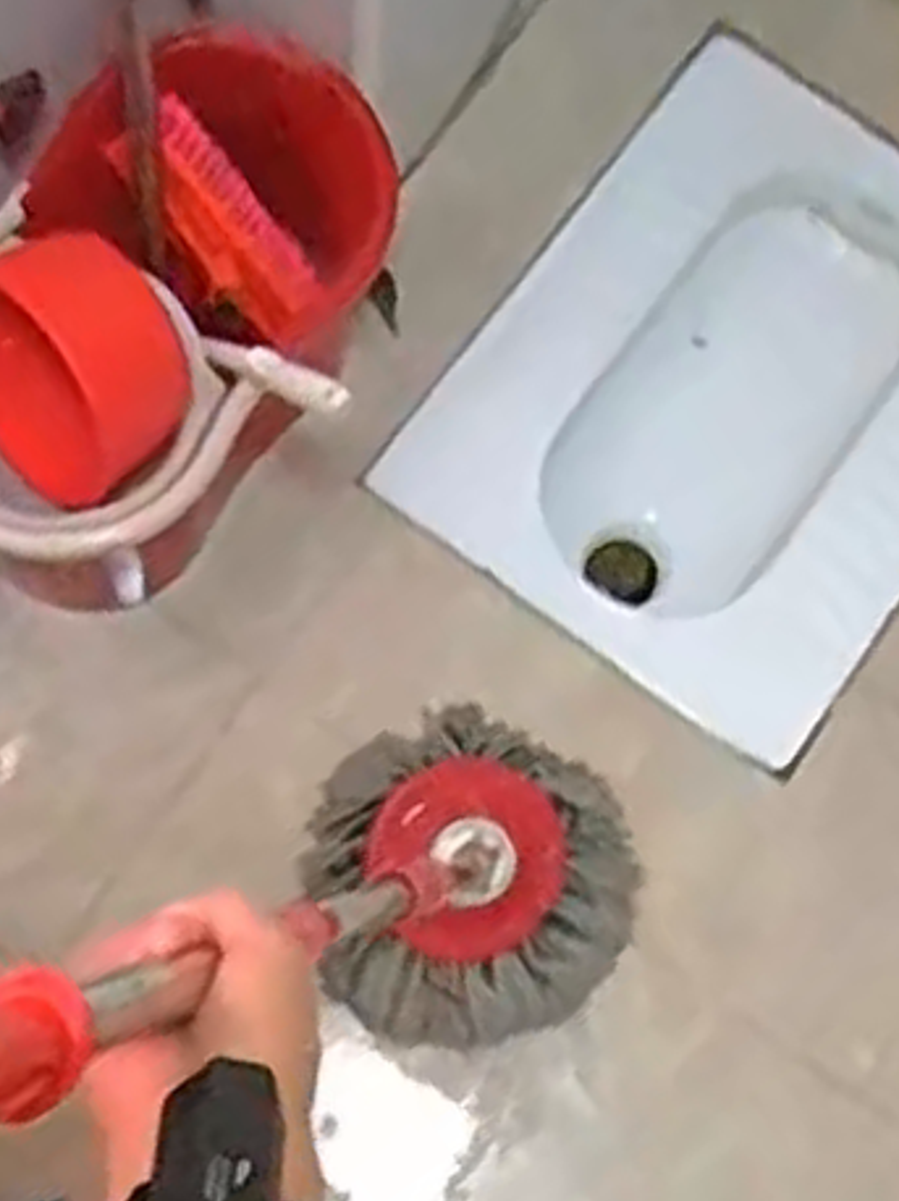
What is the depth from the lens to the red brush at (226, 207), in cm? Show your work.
Edge pixels: (158, 95), (320, 300)
Real span parallel to the image plane ≈ 19.3 cm
Span in pixels = √((320 − 158)² + (300 − 95)²) = 261 px
Focal length ≈ 1670 px
Distance from the camera = focal length × real span ÷ span in pixels = 1670 × 19.3 ÷ 261 = 123.5 cm
